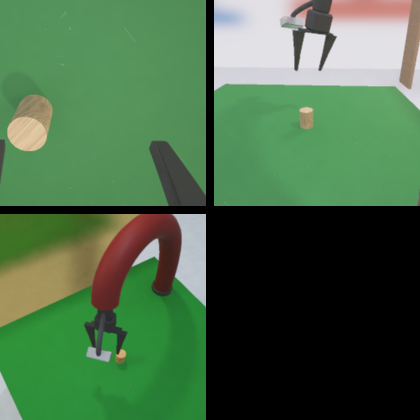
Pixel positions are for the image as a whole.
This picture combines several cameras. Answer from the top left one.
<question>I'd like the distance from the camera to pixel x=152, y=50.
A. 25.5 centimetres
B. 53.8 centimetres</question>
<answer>A</answer>
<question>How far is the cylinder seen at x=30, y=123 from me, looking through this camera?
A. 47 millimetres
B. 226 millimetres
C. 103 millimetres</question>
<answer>B</answer>
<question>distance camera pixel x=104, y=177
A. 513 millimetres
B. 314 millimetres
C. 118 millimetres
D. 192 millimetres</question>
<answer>B</answer>
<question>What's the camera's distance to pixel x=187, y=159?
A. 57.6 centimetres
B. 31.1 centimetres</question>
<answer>B</answer>
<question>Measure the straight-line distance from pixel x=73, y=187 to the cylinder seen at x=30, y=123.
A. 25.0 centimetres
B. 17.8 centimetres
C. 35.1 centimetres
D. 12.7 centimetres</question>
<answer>D</answer>
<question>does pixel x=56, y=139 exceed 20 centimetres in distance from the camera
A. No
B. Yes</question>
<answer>B</answer>
